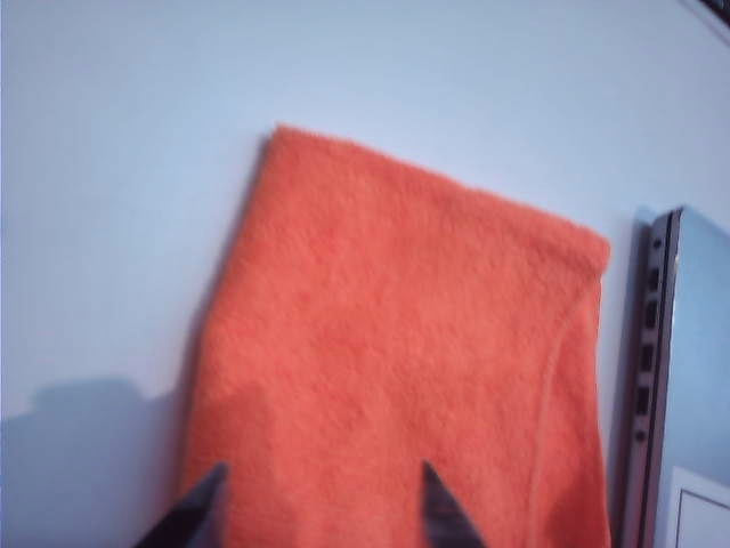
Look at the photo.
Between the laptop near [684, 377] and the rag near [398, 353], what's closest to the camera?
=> the rag
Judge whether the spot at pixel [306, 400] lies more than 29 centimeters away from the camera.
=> no
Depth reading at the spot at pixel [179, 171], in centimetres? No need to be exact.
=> 17 centimeters
